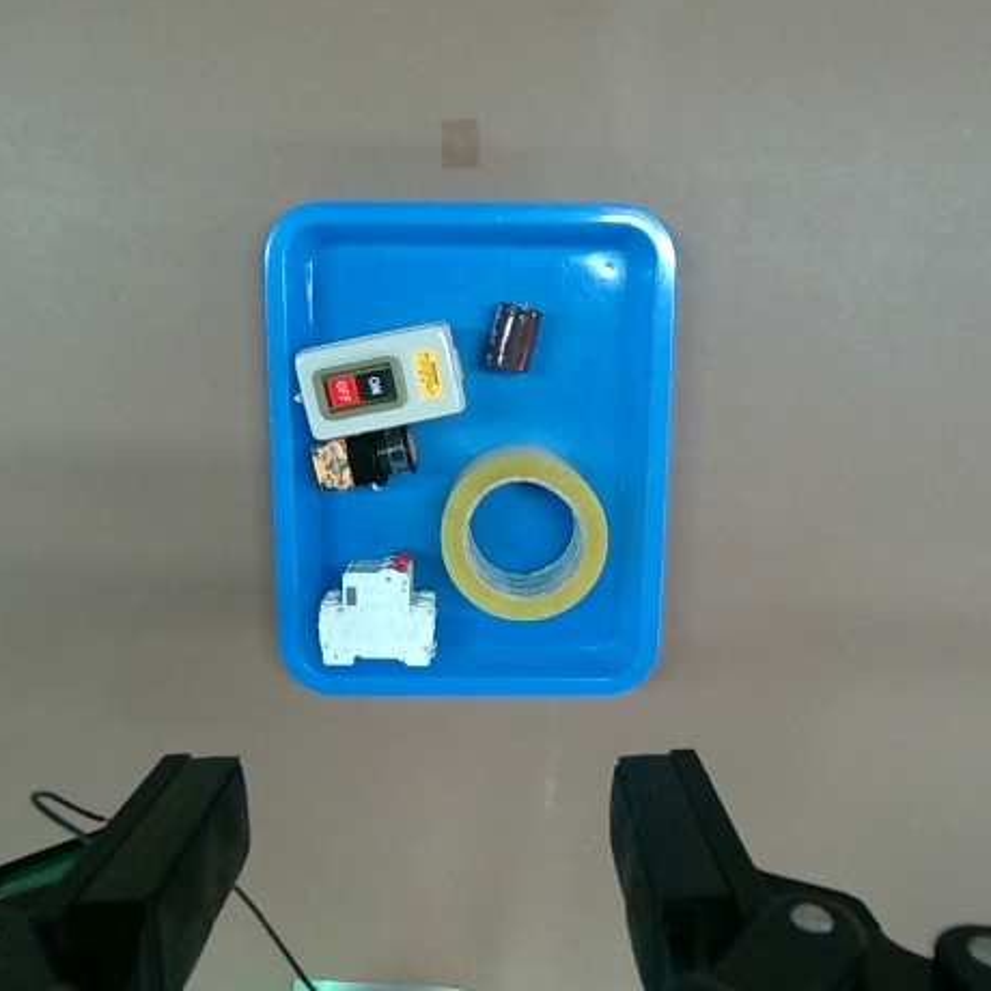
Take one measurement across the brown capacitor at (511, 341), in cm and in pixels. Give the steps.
Physical size ≈ 4.2 cm
Opposite edges: (505, 368), (521, 306)
Size in the image = sqrt((521 - 505)^2 + (368 - 306)^2) = 64 px
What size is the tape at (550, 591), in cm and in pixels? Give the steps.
Physical size ≈ 11.6 cm
Opposite edges: (525, 447), (525, 619)
Size in the image = 619 - 447 = 172 px
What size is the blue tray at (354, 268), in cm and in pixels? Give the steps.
Physical size ≈ 33.2 cm
Opposite edges: (470, 203), (470, 694)
Size in the image = 694 - 203 = 491 px
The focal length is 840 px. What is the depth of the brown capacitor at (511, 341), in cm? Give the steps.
Distance = focal length * physical size / size in the image = 840 * 4.2 / 64 = 55.1 cm
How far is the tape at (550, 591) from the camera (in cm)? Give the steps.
Distance = focal length * physical size / size in the image = 840 * 11.6 / 172 = 56.7 cm
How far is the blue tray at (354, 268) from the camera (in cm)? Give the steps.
Distance = focal length * physical size / size in the image = 840 * 33.2 / 491 = 56.8 cm
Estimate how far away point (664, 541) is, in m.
0.597
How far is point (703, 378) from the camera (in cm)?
57.5
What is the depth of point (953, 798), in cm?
63.6
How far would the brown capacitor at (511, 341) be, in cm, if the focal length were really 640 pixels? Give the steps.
Distance = focal length * physical size / size in the image = 640 * 4.2 / 64 = 42.0 cm
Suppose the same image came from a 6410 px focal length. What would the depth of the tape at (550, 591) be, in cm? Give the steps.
Distance = focal length * physical size / size in the image = 6410 * 11.6 / 172 = 432.3 cm
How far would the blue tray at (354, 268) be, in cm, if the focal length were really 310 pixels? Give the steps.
Distance = focal length * physical size / size in the image = 310 * 33.2 / 491 = 21.0 cm
